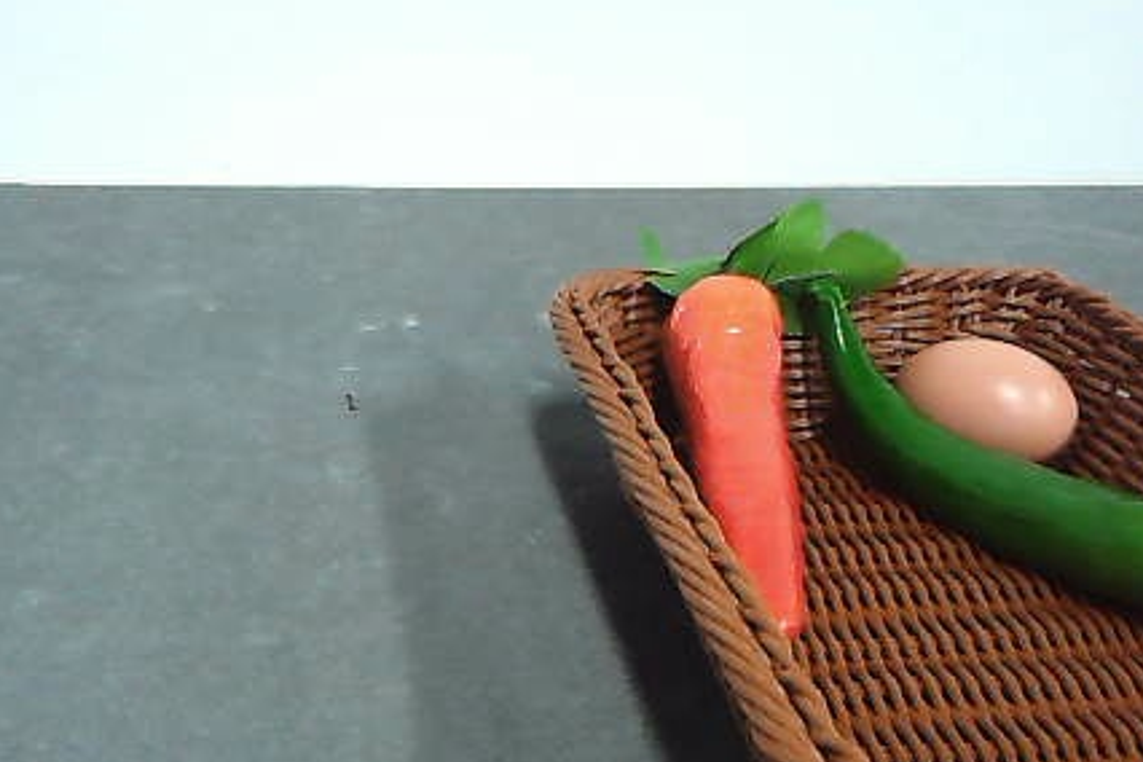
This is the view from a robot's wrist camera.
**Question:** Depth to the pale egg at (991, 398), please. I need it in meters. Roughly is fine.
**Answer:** Looks like 0.40 m.

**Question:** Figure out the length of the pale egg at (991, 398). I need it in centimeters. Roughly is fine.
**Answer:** Somewhere around 6 cm.

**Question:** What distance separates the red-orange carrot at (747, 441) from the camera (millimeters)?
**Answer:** Around 360 mm.

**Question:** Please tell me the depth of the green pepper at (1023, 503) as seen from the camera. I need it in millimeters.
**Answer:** It's roughly 362 mm from the lens.

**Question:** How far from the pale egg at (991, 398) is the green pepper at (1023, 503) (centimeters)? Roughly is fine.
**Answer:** Approximately 5 cm.

